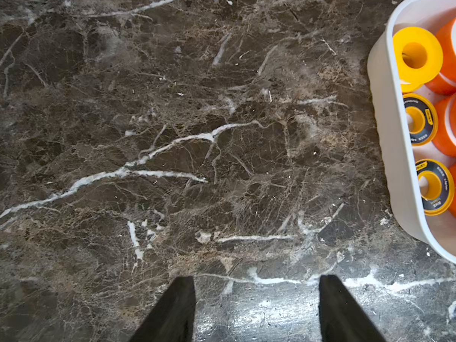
so is the solid yellow spool at (417, 47) left of the tool tip or what
Write 1 for yes and 0 for no.
Answer:
0
Teleop question: on the wrist feed, do I drive up or down to aim at the solid yellow spool at (417, 47)?
Answer:
Up.
20 in forward along the gripper axis — would that still leave it short of the solid yellow spool at (417, 47)? Write 1 for yes and 0 for no.
Answer:
0
